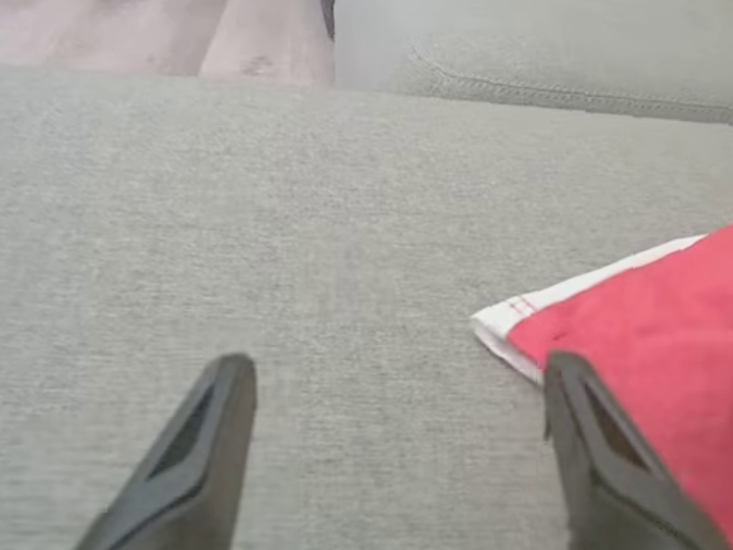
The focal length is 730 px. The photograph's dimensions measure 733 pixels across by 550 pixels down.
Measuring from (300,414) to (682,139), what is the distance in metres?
0.295

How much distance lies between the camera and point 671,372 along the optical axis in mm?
161

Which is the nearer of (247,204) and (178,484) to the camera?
(178,484)

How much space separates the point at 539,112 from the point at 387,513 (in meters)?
0.296

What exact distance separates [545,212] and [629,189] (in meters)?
0.054

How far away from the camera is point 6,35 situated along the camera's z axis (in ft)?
5.065

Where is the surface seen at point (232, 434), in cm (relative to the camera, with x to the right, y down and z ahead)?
(-1.7, 2.0, 9.1)

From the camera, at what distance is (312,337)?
212 millimetres

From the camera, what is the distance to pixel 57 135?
314 millimetres

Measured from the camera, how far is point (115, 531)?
7.3cm

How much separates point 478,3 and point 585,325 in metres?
0.580

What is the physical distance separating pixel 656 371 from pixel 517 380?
4.9cm

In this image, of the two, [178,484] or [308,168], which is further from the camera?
[308,168]

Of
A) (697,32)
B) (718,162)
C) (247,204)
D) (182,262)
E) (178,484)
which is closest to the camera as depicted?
(178,484)

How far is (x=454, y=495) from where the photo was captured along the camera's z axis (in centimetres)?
17.2

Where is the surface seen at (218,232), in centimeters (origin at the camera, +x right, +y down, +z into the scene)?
(-5.0, -1.4, 25.4)

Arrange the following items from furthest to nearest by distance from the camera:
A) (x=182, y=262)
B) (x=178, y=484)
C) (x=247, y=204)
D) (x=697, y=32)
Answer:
(x=697, y=32) > (x=247, y=204) > (x=182, y=262) > (x=178, y=484)

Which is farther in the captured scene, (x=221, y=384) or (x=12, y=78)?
(x=12, y=78)

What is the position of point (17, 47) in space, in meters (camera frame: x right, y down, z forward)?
(-0.692, -0.451, 1.490)

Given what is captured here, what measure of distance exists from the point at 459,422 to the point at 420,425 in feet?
0.035

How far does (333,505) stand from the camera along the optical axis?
6.59 inches

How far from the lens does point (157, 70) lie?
1.459 metres

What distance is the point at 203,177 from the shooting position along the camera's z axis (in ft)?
0.945
